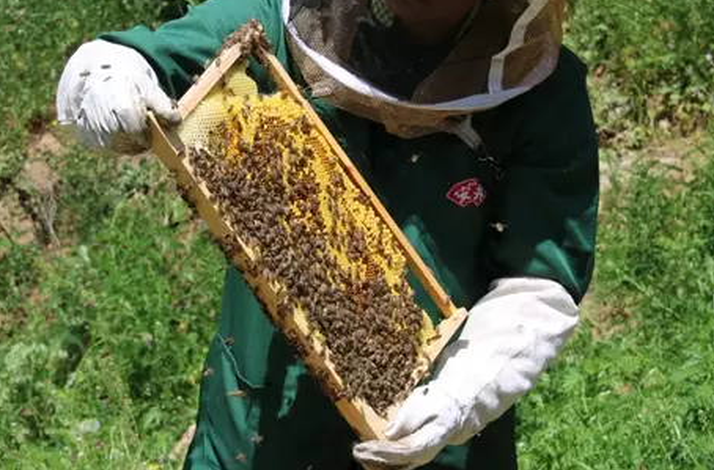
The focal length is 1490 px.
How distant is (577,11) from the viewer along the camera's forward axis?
7.13 meters

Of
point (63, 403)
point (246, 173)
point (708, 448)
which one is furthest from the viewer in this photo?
point (63, 403)

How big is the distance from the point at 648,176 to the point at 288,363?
3.70m

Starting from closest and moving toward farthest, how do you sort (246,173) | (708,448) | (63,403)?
1. (246,173)
2. (708,448)
3. (63,403)

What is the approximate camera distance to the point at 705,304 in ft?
18.5

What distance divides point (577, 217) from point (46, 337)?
3.96 m

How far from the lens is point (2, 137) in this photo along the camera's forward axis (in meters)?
7.40

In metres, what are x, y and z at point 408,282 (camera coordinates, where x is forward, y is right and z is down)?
(2.92, 0.10, 0.09)

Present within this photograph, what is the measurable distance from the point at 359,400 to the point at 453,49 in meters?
0.71

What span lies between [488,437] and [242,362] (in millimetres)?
508

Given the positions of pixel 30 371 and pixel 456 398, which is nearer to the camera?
pixel 456 398

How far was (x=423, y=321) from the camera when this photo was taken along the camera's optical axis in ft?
9.28

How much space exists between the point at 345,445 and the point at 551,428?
1953 mm

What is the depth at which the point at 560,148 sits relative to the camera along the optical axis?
2.88 m

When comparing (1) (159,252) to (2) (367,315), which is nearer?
(2) (367,315)

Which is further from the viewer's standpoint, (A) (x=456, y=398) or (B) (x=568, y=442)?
(B) (x=568, y=442)

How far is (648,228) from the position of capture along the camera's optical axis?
6074 millimetres

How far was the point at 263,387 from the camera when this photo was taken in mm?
2921

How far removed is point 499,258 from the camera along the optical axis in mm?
2904

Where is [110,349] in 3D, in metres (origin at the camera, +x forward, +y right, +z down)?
(6.10, -1.01, 0.47)

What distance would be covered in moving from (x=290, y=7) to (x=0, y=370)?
3.81 metres

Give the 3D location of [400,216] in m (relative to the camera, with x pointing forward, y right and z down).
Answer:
(2.91, 0.08, -0.04)

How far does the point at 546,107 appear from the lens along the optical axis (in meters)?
2.90
